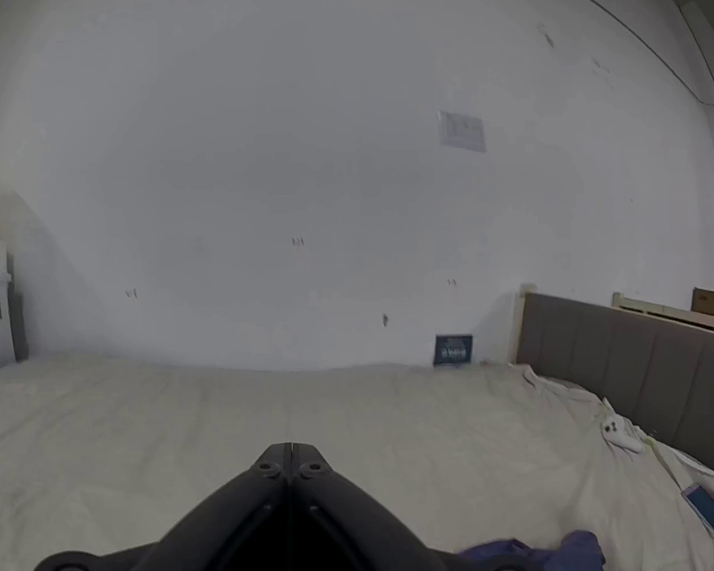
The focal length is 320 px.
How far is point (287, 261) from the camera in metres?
1.108

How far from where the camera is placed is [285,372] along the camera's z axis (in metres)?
1.049

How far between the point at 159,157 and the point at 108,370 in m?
0.800

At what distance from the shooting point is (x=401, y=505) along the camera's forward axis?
1.443 ft

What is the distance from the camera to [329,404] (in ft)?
2.653

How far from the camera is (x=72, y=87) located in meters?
0.835

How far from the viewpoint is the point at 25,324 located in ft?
2.837

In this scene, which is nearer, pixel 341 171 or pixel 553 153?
pixel 341 171

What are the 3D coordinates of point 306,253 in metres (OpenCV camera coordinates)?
(-0.176, -0.116, 1.121)

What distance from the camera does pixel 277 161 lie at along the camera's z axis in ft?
3.521

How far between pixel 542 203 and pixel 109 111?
1.906m

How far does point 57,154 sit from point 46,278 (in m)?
0.548

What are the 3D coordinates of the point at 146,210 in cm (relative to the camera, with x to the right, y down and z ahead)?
(-75.6, -29.2, 97.8)

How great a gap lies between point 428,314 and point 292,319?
0.525 metres

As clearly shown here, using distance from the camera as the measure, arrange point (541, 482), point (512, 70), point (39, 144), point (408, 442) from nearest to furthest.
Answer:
point (541, 482)
point (408, 442)
point (39, 144)
point (512, 70)

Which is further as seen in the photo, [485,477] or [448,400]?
[448,400]

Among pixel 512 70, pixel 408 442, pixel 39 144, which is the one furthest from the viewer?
pixel 512 70

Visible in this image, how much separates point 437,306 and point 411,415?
0.565 m

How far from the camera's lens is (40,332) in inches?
35.02

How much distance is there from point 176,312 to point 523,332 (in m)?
1.352

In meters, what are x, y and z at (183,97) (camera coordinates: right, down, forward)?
(-0.623, -0.743, 0.968)

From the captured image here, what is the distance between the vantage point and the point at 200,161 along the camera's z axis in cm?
101.0

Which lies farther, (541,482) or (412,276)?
(412,276)
